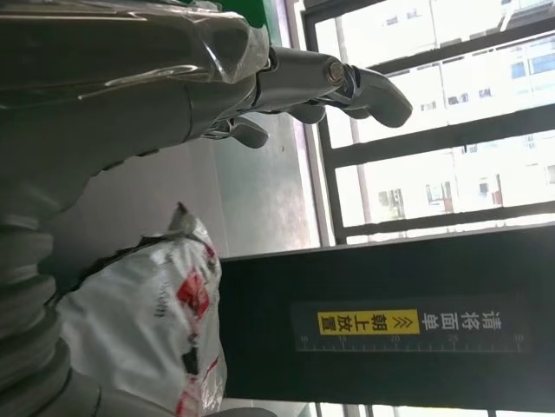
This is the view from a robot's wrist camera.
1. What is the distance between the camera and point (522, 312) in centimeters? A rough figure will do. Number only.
27
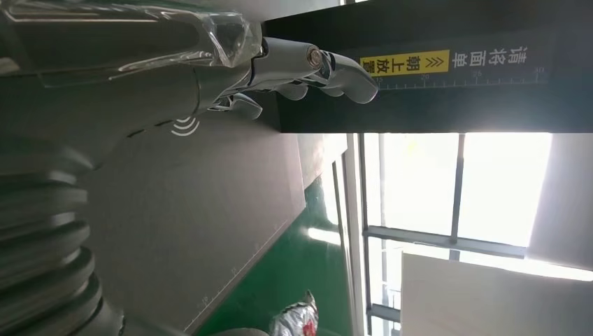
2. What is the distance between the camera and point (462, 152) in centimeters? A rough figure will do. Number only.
261
